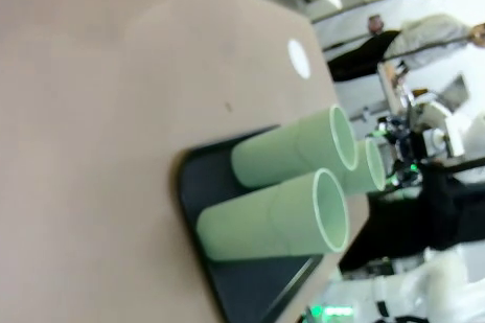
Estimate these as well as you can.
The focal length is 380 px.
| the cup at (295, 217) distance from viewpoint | 14.4 inches |
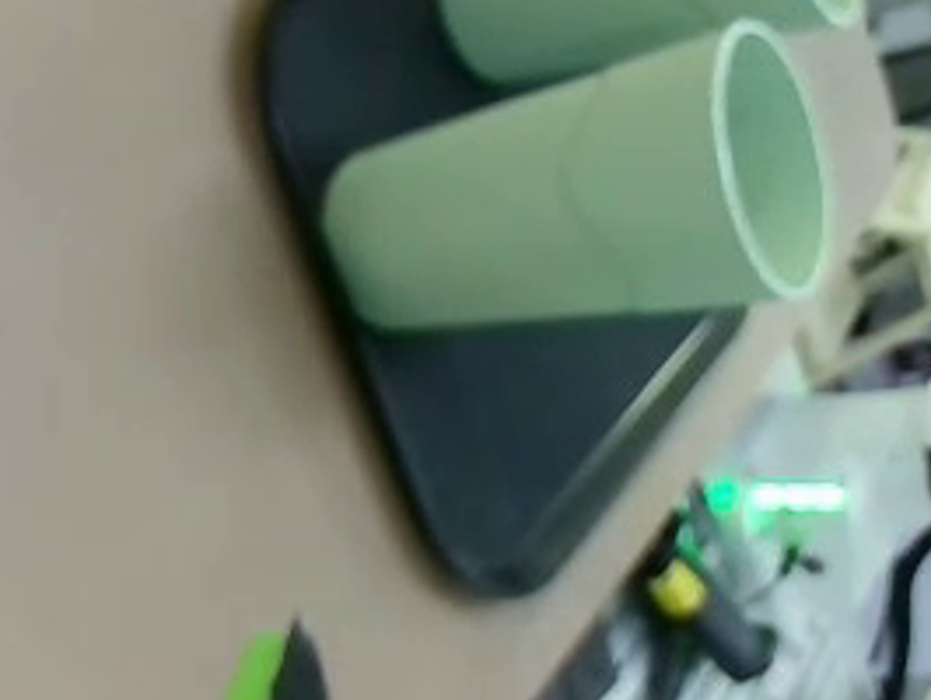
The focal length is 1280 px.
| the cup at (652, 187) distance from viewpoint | 14.4 inches |
